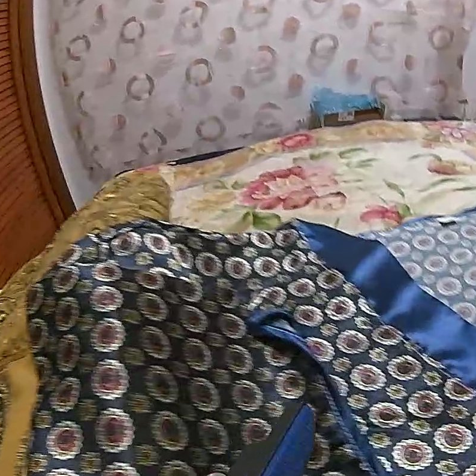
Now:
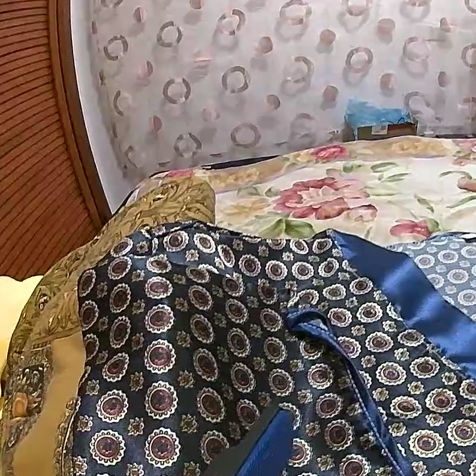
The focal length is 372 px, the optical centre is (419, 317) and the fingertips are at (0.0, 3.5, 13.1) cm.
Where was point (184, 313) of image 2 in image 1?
[136, 326]
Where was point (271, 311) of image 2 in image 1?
[232, 316]
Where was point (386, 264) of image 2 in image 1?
[357, 253]
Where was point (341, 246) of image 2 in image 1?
[307, 237]
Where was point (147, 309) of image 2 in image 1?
[95, 325]
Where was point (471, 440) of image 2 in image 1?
[462, 446]
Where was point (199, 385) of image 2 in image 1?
[156, 408]
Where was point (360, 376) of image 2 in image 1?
[333, 382]
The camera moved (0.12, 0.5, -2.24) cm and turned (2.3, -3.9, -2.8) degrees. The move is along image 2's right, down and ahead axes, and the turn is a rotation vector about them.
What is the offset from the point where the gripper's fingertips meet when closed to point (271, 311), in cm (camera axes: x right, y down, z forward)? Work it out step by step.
Match in image 1: (232, 316)
Lens distortion: too large to triangulate
Estimated depth ~ 21.2 cm
Right of the camera ~ -8.9 cm
Down from the camera ~ -0.4 cm
Offset = (right, down, depth) - fingertips = (-8.9, -0.4, 21.2) - (0.0, 3.5, 13.1) = (-8.9, -3.9, 8.1) cm
Between the fingers? no
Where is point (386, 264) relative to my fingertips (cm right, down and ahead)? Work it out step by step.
Match in image 1: (357, 253)
Lens distortion: small
Corrected for the turn = (357, 253) rotated by (-2.3, 3.9, 2.8) degrees = (386, 266)
Parallax in y = 266 - 264 = 2 px, too small to triangulate
Estimated depth ~ 27.0 cm
Right of the camera = (x - centre x) * depth / focal length = (386 - 419) * 27.0 / 372 = -2.4 cm
Down from the camera = (y - centre y) * depth / focal length = (264 - 317) * 27.0 / 372 = -3.8 cm
Offset = (right, down, depth) - fingertips = (-2.4, -3.8, 27.0) - (0.0, 3.5, 13.1) = (-2.4, -7.3, 13.9) cm
Between the fingers? no
